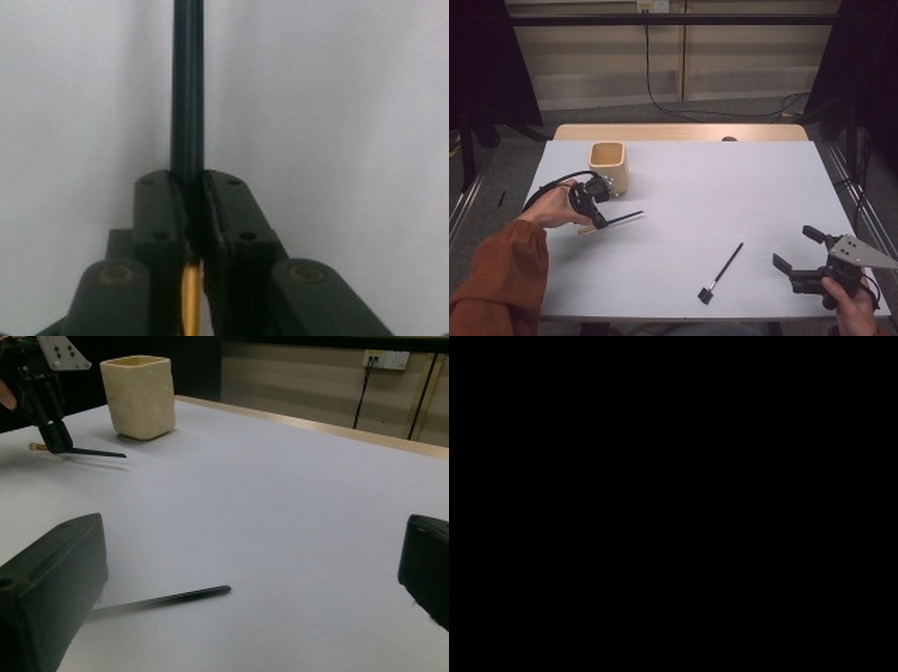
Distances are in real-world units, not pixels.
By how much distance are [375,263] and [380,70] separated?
0.06m

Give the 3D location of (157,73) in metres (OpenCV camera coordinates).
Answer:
(-0.019, -0.026, 0.116)

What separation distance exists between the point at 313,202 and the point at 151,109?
2.12 inches

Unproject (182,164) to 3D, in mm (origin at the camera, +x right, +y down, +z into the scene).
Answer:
(-9, -1, 92)

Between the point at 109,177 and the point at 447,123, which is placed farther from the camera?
the point at 447,123

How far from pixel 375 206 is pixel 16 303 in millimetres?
107

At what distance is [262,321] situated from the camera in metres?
0.08

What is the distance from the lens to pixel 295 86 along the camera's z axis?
126 mm

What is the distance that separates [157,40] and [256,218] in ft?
0.20

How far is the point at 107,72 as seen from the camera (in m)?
0.11

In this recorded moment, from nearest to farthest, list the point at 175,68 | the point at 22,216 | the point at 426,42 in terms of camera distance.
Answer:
the point at 175,68, the point at 22,216, the point at 426,42

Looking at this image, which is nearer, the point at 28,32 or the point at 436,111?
the point at 28,32

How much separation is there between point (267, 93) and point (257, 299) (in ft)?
0.21

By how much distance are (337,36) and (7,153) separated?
0.318 ft

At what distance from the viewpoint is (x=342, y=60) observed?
0.13 m

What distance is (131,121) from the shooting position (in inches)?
4.56

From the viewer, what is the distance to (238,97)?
0.12 meters

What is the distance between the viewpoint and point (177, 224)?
79mm

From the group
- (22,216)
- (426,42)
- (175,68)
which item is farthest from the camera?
(426,42)

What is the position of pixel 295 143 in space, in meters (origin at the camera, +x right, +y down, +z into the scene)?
(0.019, -0.007, 0.128)

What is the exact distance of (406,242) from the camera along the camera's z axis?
0.14 metres

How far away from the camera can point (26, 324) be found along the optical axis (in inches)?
4.45

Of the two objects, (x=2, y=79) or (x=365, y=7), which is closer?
(x=2, y=79)
